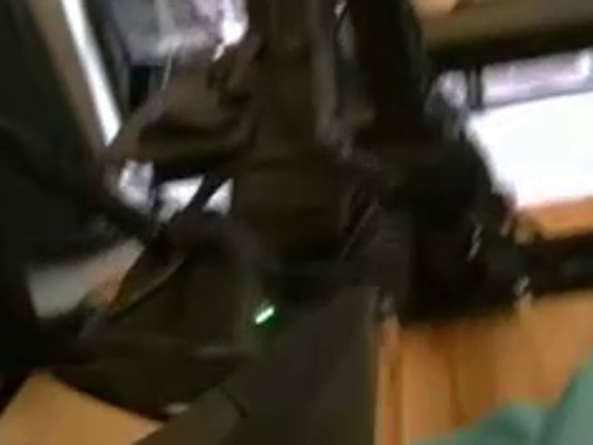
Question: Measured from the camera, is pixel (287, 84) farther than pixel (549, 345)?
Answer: no

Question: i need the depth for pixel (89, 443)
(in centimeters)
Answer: 59.4

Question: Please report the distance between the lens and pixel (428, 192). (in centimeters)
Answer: 59.1

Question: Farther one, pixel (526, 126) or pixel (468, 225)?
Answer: pixel (526, 126)

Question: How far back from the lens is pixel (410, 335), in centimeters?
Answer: 62.1

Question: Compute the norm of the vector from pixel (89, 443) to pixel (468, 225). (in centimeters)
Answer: 31.0

